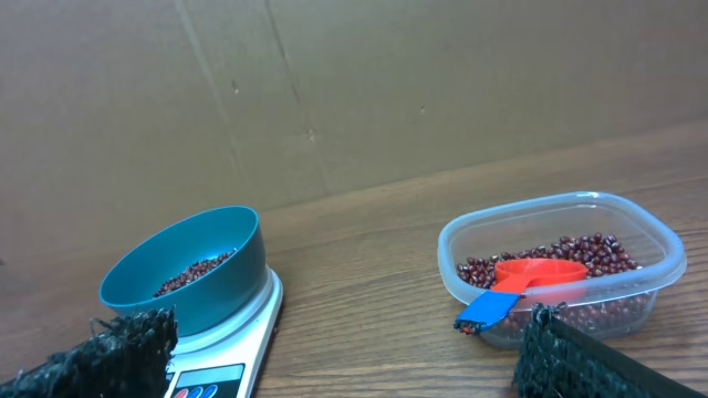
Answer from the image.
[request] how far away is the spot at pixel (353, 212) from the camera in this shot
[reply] About 22.5in.
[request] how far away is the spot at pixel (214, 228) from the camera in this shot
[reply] About 17.6in.
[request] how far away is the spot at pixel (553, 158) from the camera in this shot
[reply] About 21.3in.
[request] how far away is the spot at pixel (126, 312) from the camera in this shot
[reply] About 12.2in.
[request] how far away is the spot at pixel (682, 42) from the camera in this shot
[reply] About 19.0in.
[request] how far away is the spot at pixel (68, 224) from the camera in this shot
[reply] About 29.2in.
